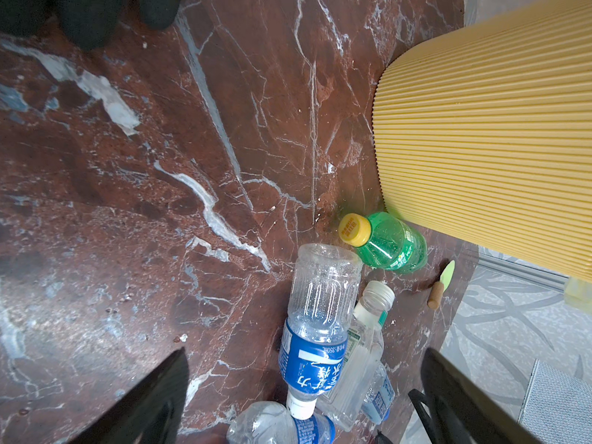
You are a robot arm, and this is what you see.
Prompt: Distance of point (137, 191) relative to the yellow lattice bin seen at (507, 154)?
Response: Approx. 10.8 inches

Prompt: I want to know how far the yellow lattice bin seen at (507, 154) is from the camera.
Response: Approx. 7.7 inches

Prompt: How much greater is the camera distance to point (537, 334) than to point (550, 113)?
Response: Approx. 20.2 inches

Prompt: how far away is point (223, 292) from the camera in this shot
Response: Approx. 8.3 inches

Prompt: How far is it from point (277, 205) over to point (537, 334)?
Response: Approx. 35.2 inches

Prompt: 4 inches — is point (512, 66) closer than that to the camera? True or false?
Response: False

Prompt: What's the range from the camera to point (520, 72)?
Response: Approx. 7.2 inches

